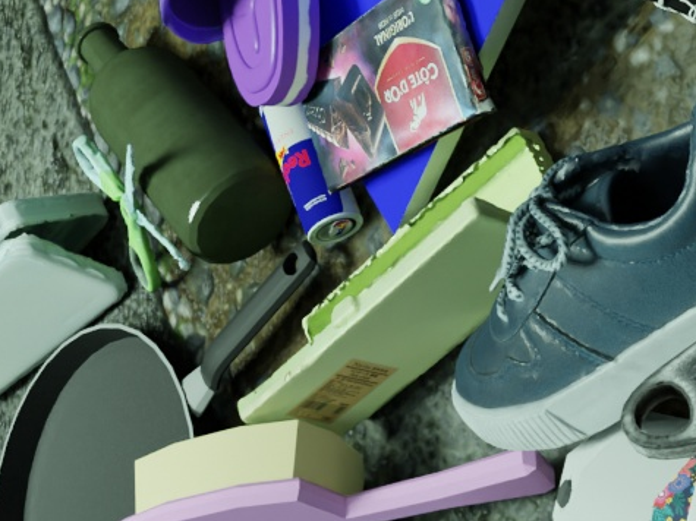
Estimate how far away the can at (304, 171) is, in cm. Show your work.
Opposite edges: (285, 106), (339, 244)
Actual size: about 8.4 cm
Apparent size = sqrt((339 - 285)^2 + (244 - 106)^2) = 148 px
Focal length: about 1340 px
Distance = focal length * actual size / apparent size = 1340 * 8.4 / 148 = 76.1 cm
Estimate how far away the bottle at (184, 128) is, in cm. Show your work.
Opposite edges: (93, 26), (265, 247)
Actual size: about 17.4 cm
Apparent size = sqrt((265 - 93)^2 + (247 - 26)^2) = 280 px
Distance = focal length * actual size / apparent size = 1340 * 17.4 / 280 = 83.3 cm
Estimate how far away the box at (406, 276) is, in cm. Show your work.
Opposite edges: (249, 424), (545, 148)
Actual size: about 20.3 cm
Apparent size = sqrt((545 - 249)^2 + (424 - 148)^2) = 405 px
Distance = focal length * actual size / apparent size = 1340 * 20.3 / 405 = 67.2 cm
